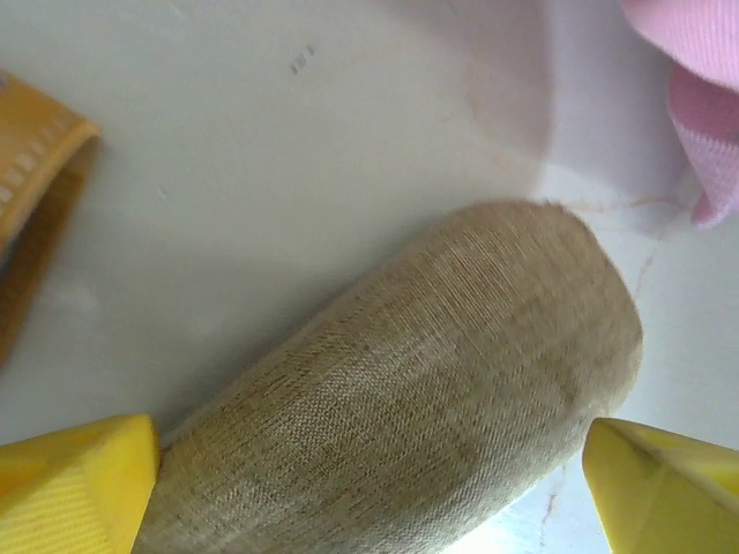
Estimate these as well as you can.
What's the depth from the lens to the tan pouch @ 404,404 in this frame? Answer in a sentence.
It's 10.1 centimetres away.
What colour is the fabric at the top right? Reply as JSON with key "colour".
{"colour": "pink"}
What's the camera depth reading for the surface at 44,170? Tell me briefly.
Approximately 7.9 centimetres.
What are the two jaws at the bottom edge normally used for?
They are normally used for gripping and picking up objects.
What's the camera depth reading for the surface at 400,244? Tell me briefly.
11.4 centimetres.
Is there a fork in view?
No, there is no fork in view.
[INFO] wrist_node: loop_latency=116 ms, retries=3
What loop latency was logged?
116 ms
